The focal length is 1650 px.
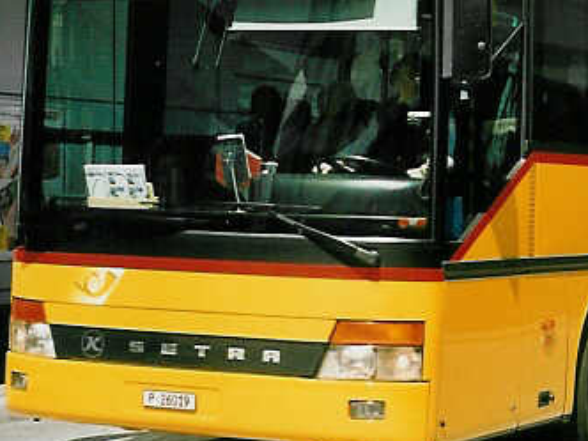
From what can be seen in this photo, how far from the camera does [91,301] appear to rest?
8.45 m

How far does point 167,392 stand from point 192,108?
139 cm

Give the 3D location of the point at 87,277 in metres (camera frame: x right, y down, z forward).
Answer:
(-1.03, 0.28, 8.47)

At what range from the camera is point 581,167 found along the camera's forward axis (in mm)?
9402

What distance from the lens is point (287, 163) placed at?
8.01 meters

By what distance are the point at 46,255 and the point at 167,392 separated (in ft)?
3.26

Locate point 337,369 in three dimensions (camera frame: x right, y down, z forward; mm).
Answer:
(208, 705, 7879)

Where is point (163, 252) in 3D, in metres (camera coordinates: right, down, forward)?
(-0.63, 0.15, 8.24)

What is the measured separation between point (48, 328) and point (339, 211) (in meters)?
1.70

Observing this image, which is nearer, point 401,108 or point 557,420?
point 401,108

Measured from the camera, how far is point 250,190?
8.08m

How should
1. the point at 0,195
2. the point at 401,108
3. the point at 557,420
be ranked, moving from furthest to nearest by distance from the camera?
the point at 0,195 > the point at 557,420 > the point at 401,108

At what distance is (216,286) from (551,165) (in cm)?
214

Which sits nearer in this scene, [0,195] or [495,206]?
[495,206]

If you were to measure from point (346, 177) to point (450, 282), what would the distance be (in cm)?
72

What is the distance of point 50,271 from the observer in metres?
8.58

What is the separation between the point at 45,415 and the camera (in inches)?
340

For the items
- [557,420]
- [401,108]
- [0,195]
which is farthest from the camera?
[0,195]

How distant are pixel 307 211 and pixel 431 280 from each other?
0.69 metres

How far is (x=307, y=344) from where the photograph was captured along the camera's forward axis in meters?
7.90

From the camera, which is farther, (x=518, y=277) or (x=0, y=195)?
(x=0, y=195)

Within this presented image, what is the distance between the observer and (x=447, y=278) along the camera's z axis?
313 inches

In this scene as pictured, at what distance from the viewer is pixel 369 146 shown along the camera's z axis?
7.90 m
